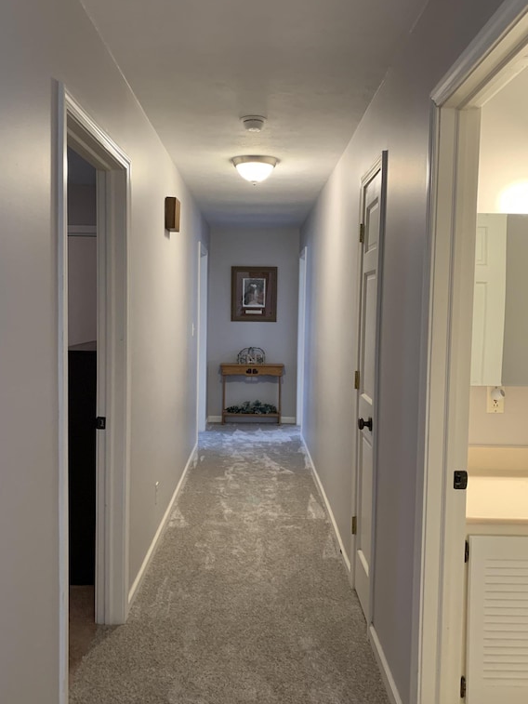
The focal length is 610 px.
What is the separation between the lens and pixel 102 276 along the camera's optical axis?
8.38ft

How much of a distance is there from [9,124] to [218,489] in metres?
3.70

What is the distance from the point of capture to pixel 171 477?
4.20 meters

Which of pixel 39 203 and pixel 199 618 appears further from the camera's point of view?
pixel 199 618

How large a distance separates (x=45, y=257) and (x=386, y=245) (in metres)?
1.36

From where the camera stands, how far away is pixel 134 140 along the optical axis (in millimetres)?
2710

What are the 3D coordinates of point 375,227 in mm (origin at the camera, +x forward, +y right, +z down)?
(2752, 501, -563)

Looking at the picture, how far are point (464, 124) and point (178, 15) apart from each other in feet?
3.16

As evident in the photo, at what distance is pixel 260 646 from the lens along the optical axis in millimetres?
2554

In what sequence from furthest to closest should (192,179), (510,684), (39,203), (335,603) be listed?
1. (192,179)
2. (335,603)
3. (510,684)
4. (39,203)

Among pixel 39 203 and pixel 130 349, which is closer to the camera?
pixel 39 203

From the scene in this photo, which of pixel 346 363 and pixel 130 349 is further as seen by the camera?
pixel 346 363

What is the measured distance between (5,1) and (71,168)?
2773 mm

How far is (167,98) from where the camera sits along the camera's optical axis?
2690 mm

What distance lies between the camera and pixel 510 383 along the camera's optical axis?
2203mm

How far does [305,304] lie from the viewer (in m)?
6.16

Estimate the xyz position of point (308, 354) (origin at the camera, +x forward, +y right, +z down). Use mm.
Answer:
(5930, 428, 26)

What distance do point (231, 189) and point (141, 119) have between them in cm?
204

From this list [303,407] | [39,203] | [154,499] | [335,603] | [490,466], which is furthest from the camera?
[303,407]

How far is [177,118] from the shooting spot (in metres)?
2.98

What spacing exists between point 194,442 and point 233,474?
2.54 feet

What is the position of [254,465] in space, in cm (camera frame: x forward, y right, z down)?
(543, -9, 100)

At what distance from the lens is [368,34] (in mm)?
2057
